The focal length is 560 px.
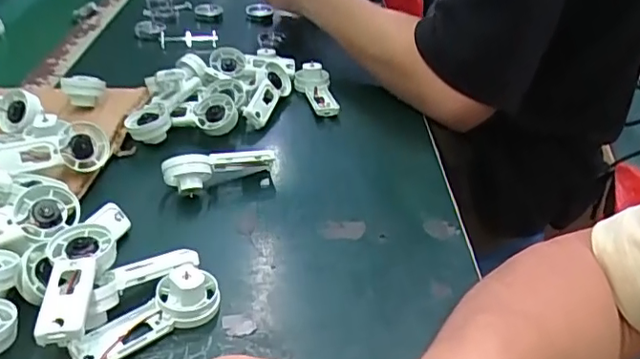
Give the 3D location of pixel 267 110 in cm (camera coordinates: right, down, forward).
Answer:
(-5.1, -6.8, 55.4)

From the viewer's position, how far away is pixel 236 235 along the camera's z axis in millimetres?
419

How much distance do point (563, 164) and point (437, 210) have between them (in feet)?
1.144

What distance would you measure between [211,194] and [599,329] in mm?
308

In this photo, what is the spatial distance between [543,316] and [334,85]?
396 millimetres

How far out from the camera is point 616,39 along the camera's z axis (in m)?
0.648

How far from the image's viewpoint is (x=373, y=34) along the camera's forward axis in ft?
2.381

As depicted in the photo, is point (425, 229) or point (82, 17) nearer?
point (425, 229)

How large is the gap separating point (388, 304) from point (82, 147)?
10.57 inches

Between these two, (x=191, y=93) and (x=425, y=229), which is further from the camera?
(x=191, y=93)

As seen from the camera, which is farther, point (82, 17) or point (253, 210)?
point (82, 17)

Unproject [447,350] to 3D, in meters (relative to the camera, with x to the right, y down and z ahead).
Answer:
(0.054, 0.073, 0.237)

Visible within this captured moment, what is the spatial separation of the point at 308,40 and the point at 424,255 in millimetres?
304

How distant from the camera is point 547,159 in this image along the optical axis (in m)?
0.695

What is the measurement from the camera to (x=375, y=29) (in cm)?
72.2

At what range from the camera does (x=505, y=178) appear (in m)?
0.691

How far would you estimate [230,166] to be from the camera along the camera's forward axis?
46.5 cm

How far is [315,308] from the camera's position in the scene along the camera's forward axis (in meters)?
0.366

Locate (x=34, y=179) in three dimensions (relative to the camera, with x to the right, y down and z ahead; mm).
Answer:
(-209, 0, 411)

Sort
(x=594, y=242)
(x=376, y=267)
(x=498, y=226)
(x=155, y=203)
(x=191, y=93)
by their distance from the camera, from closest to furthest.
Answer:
(x=594, y=242), (x=376, y=267), (x=155, y=203), (x=191, y=93), (x=498, y=226)

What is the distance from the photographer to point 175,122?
517mm

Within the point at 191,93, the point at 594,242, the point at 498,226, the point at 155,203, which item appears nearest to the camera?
the point at 594,242

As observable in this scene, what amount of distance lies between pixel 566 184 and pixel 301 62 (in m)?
0.404
